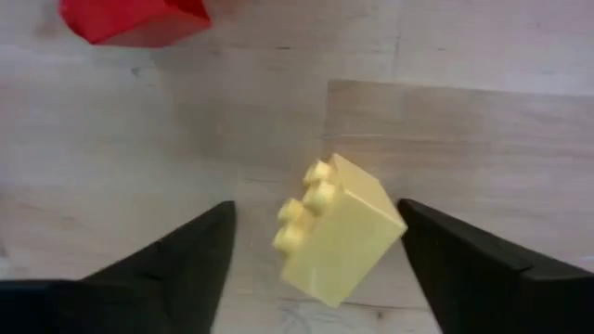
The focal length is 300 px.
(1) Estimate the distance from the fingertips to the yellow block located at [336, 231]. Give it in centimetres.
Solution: 3.8 centimetres
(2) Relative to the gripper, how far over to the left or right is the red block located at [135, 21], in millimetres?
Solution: 42 millimetres left
